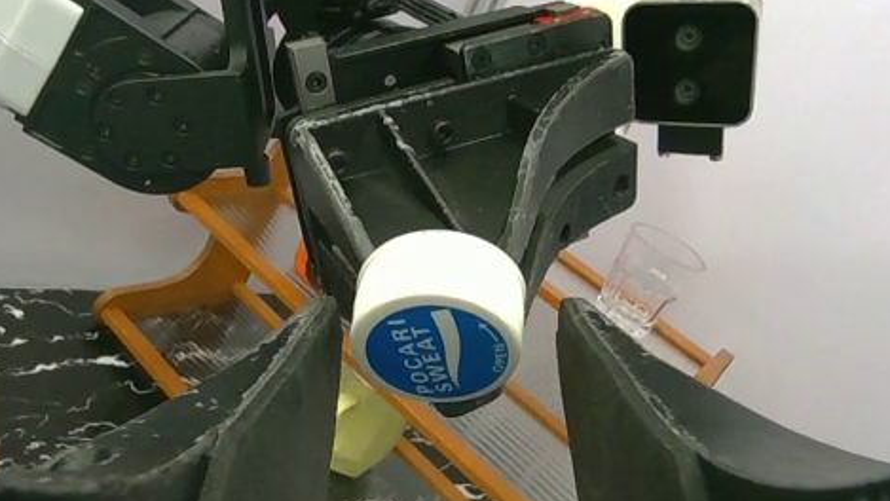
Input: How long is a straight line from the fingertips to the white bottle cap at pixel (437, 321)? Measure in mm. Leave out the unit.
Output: 26
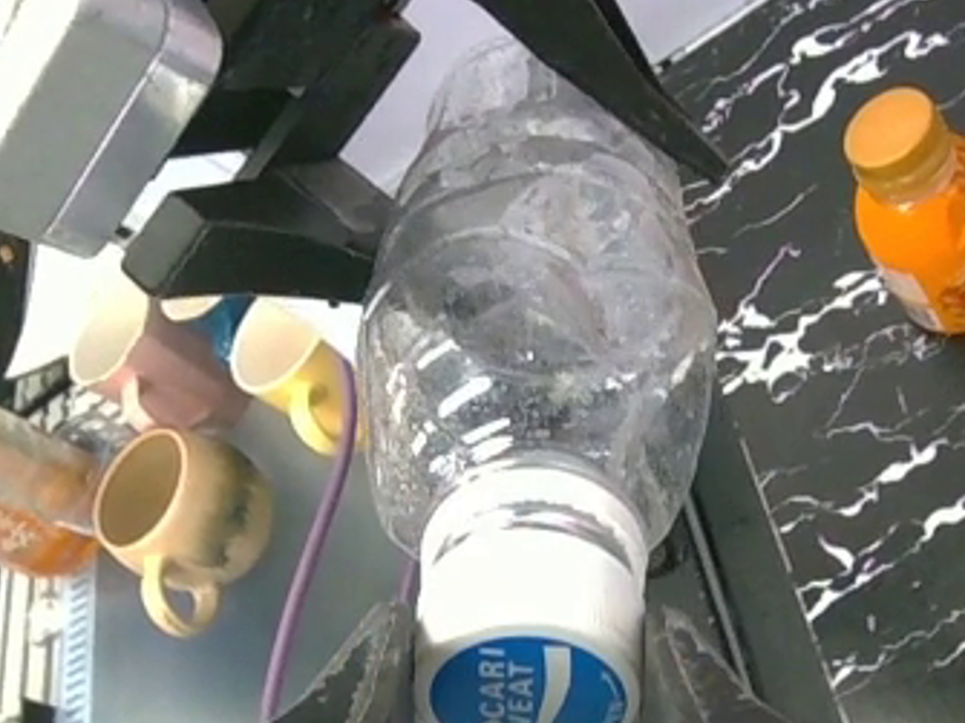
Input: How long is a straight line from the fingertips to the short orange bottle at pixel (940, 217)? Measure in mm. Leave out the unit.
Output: 391
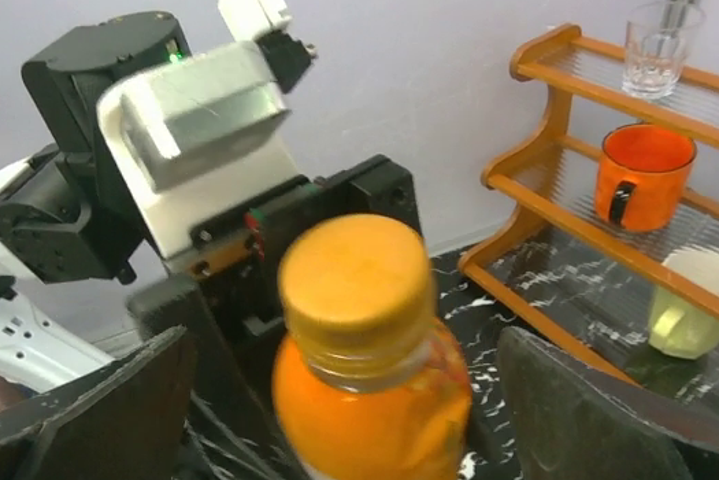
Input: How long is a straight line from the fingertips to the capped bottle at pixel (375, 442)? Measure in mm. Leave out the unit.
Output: 33
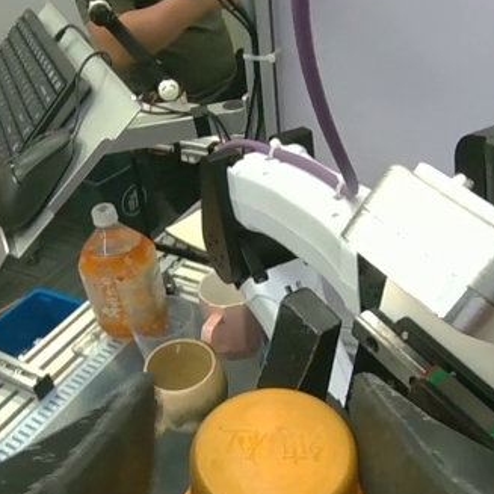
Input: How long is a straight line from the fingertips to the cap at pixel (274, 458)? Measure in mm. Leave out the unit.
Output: 23
